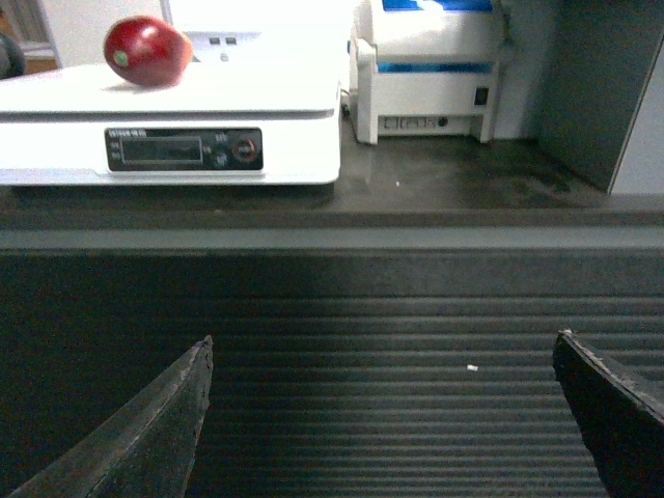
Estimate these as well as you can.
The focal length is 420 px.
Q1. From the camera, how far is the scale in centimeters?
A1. around 33.6 cm

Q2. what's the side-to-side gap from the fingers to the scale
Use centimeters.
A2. left by 9.4 cm

